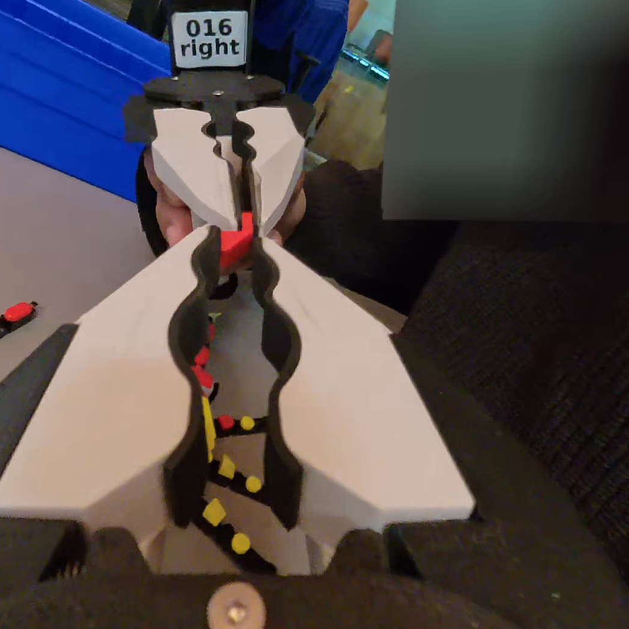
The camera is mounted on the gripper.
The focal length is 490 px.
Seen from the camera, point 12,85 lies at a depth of 323 millimeters.
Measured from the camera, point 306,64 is 2180 millimeters away.
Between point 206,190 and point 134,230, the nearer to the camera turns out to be point 206,190.
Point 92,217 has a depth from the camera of 354 millimeters.
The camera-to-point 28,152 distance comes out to 359 millimeters.
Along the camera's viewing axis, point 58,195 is 350 millimeters out.
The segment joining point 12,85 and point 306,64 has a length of 2114 millimeters.
